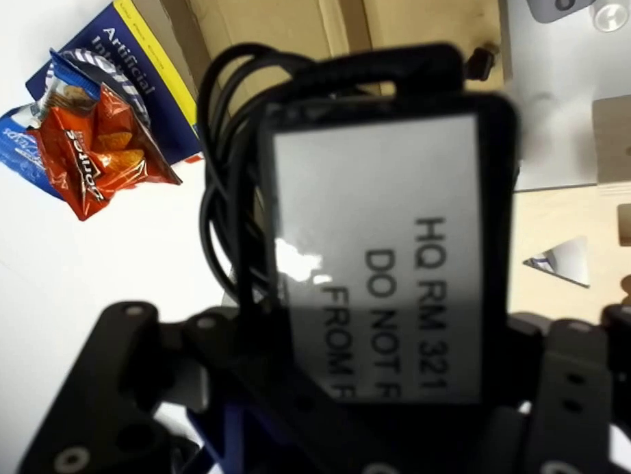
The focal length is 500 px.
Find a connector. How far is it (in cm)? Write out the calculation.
Pixel: (479, 64)
Edges: (471, 80), (490, 43)
Size in pixels = sqrt((490 - 471)^2 + (80 - 43)^2) = 42 px
Physical size ≈ 3.2 cm
Depth = focal length * physical size / size in pixels = 500 * 3.2 / 42 = 38.1 cm
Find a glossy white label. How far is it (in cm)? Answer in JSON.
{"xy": [379, 272], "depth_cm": 10.9}
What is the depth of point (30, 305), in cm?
108.2
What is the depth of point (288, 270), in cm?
11.3
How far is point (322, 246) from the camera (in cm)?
11.0
